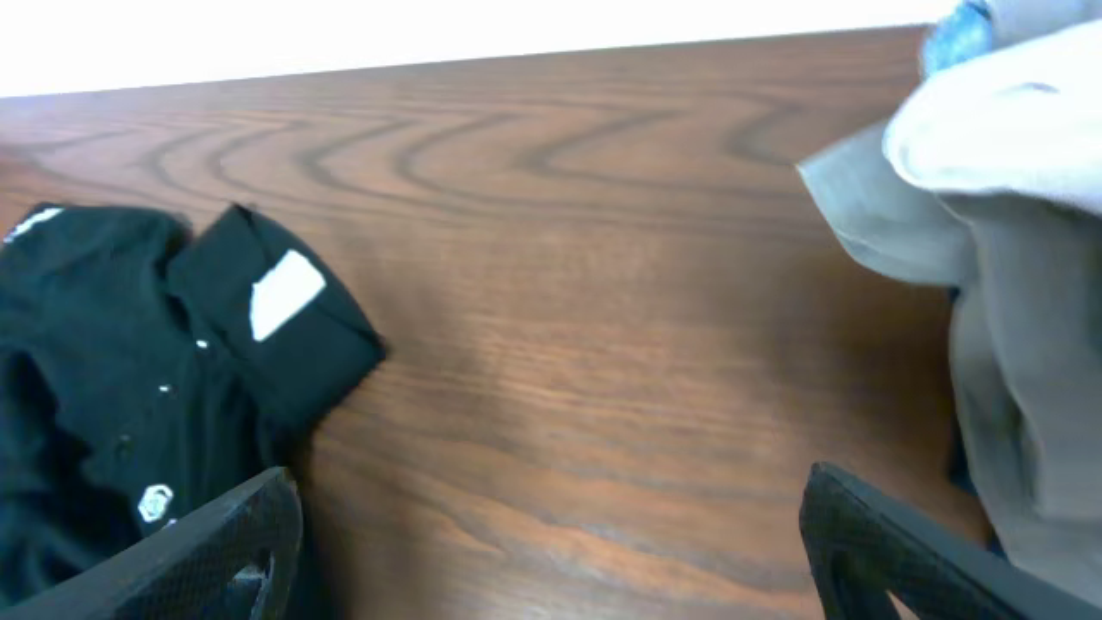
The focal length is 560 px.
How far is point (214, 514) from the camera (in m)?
0.075
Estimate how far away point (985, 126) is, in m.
0.199
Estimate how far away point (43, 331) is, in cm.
45.9
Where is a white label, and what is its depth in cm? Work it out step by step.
Position in the image: (288, 286)
Edges: (251, 322), (310, 265)
Size in the image = √((310 − 251)² + (322 − 265)²) = 82 px
True size ≈ 5.5 cm
Distance from the camera = focal length × true size ÷ size in the image = 560 × 5.5 ÷ 82 = 37.6 cm
